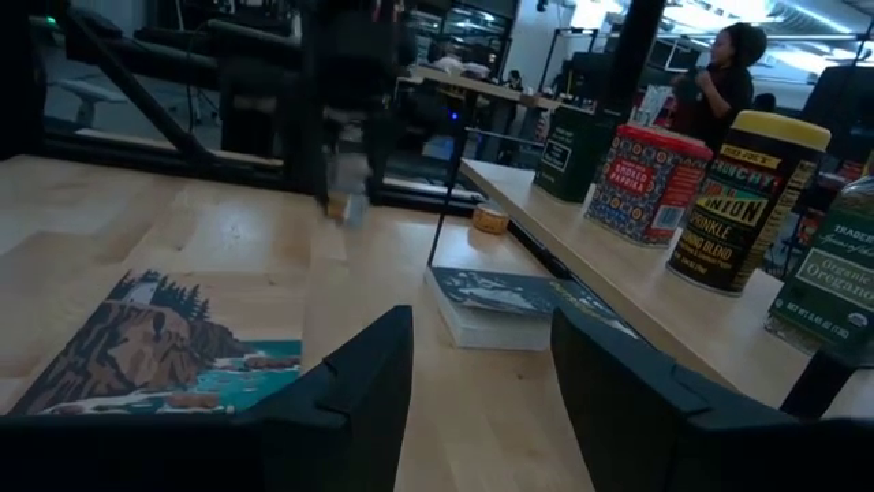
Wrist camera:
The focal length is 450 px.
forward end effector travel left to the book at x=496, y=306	314 mm
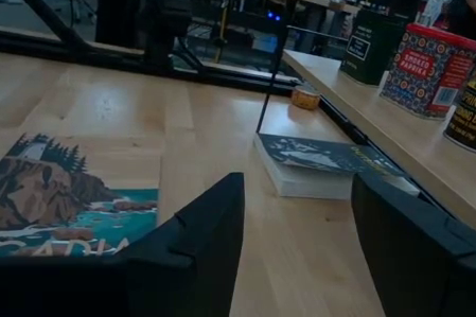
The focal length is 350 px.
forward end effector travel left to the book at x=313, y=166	315 mm
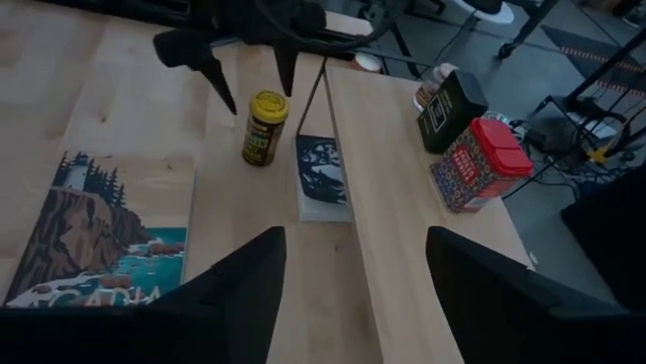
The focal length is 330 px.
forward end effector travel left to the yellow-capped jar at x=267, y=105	323 mm
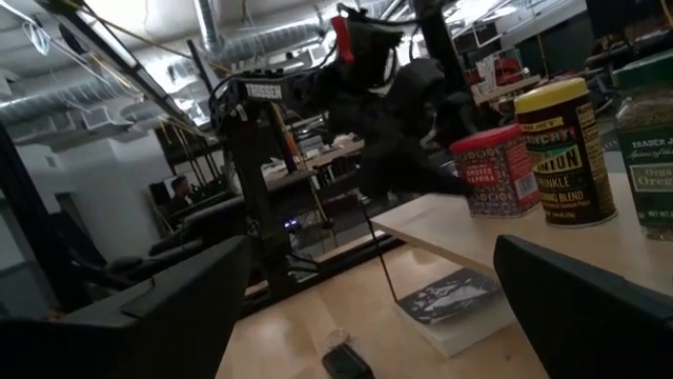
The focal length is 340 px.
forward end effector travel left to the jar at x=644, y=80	105 mm
